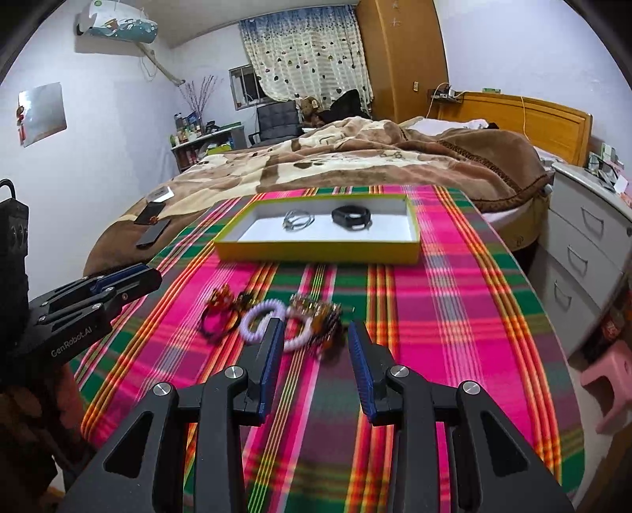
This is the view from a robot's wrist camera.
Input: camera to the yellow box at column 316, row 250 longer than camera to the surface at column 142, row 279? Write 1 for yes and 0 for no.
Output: 1
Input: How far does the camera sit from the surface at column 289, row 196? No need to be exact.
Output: approx. 53 cm
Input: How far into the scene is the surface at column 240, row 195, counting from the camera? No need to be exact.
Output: approx. 77 cm
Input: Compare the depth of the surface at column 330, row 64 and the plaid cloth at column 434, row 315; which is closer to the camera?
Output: the plaid cloth at column 434, row 315
